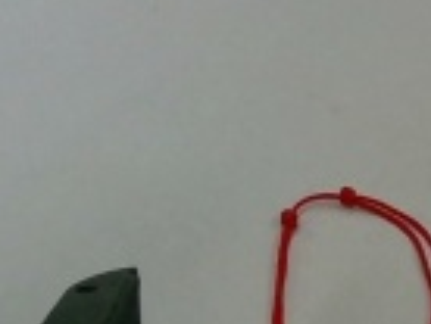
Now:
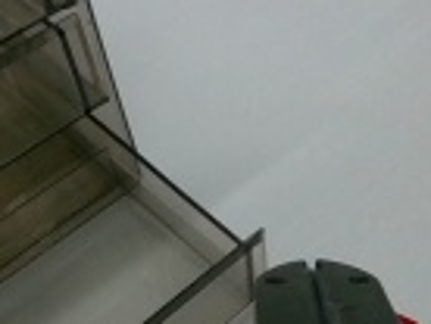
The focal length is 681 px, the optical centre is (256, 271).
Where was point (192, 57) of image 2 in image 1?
out of view
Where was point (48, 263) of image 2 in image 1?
out of view
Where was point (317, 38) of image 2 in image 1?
out of view
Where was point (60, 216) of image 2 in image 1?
out of view
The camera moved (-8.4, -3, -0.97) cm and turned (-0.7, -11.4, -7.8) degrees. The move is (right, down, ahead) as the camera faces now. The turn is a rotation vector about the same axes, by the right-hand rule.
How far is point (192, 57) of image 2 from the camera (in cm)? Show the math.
Match in image 1: out of view, so can't triangulate
Estimated depth ≈ 27.3 cm
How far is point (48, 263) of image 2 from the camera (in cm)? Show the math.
Match in image 1: out of view, so can't triangulate
Estimated depth ≈ 21.8 cm
